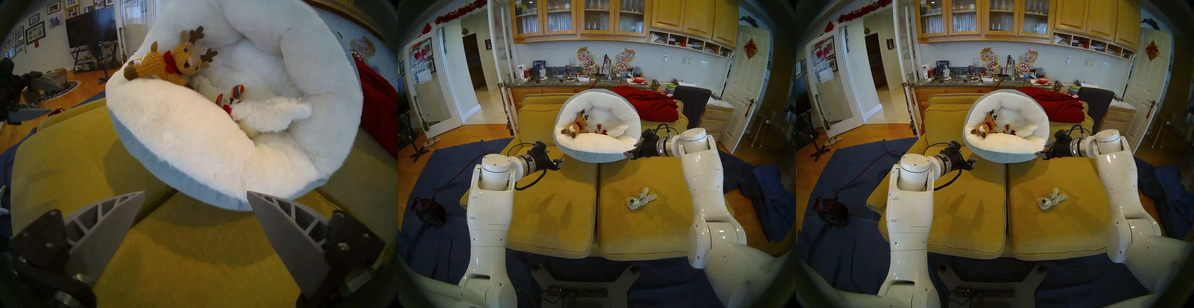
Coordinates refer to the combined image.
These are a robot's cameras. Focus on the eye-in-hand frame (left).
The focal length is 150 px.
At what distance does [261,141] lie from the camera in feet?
0.86

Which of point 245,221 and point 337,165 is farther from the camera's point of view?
point 245,221

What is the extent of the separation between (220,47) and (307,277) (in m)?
0.45

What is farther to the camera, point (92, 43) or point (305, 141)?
point (92, 43)

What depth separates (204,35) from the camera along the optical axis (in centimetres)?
31.3

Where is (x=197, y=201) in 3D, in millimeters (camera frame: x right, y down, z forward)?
(3, 107, 322)

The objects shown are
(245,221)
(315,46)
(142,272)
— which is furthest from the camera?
(245,221)

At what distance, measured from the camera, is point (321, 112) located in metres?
0.21

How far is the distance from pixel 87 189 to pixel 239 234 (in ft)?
1.14

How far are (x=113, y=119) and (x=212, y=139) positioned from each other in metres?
0.20

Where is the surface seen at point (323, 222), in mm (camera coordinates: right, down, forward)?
(56, 31, 56)

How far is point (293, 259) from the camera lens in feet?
0.20

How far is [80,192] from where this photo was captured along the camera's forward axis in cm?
31.9

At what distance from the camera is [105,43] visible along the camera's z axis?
3.09 meters

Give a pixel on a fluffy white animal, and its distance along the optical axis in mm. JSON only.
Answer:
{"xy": [269, 116], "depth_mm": 242}

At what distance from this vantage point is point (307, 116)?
0.704 feet

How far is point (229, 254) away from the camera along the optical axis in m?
0.24

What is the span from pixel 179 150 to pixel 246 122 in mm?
147
